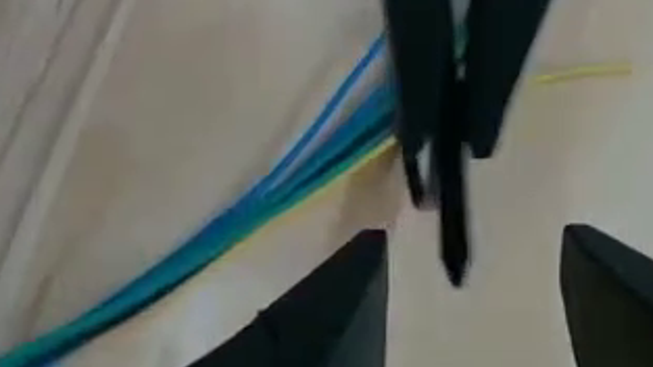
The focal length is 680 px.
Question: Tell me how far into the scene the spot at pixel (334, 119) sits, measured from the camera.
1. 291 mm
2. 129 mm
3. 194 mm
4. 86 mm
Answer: 3

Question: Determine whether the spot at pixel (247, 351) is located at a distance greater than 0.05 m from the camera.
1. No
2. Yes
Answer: 2

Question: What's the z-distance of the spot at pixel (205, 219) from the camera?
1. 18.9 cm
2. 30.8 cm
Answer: 1

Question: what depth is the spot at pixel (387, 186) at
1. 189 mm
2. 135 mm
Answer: 1

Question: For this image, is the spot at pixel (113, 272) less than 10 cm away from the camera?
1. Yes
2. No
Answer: 2

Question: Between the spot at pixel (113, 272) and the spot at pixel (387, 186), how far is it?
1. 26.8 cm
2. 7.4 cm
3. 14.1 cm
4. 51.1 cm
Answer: 2

